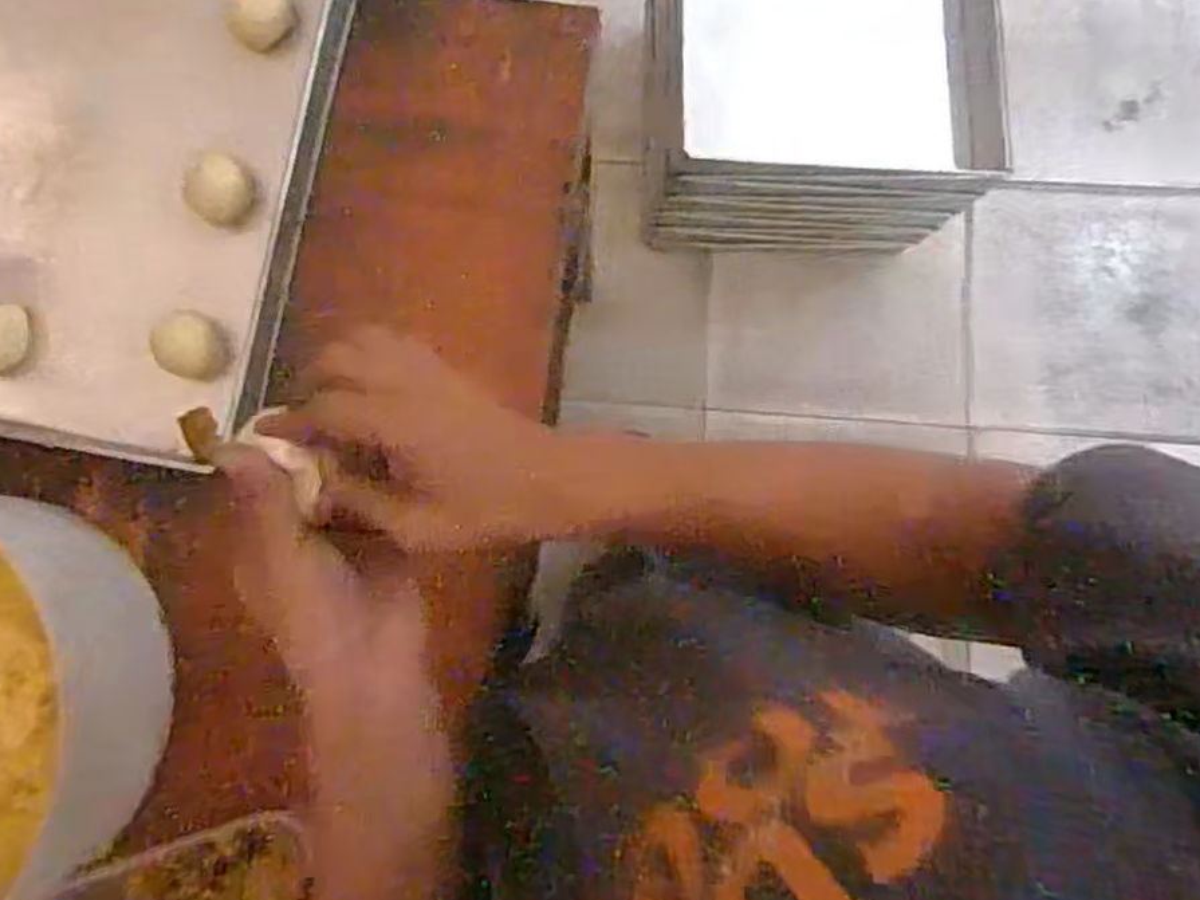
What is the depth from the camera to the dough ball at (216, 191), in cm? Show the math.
Edges: (220, 152), (220, 229)
True span across the line of sight ≈ 5.7 cm
Span in the image = 229 - 152 = 77 px
Focal length ≈ 930 px
Depth = focal length × true span / span in the image = 930 × 5.7 / 77 = 68.8 cm
